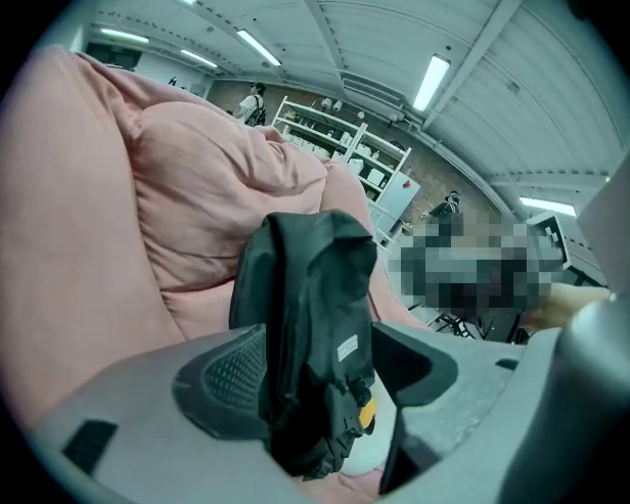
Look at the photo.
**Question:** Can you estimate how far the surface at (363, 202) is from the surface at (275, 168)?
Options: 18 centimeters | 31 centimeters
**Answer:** 31 centimeters

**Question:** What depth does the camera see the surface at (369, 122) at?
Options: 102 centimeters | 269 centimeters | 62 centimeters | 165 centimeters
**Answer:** 269 centimeters

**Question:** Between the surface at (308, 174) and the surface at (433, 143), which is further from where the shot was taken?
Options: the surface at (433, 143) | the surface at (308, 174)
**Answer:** the surface at (433, 143)

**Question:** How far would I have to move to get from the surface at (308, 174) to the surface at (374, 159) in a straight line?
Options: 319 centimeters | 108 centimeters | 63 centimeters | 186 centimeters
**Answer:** 319 centimeters

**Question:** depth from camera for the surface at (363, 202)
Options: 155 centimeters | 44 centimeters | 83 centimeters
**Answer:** 44 centimeters

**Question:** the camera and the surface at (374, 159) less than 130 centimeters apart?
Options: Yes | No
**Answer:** No

